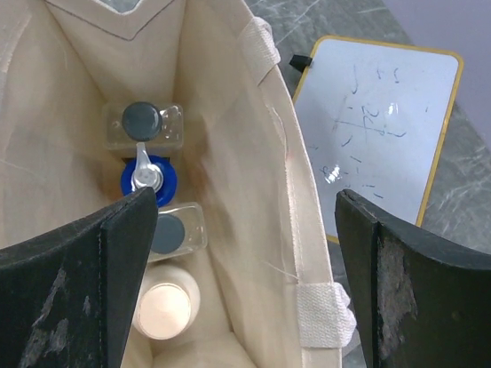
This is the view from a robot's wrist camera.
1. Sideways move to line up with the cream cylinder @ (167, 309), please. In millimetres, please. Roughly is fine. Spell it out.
left: eighty millimetres
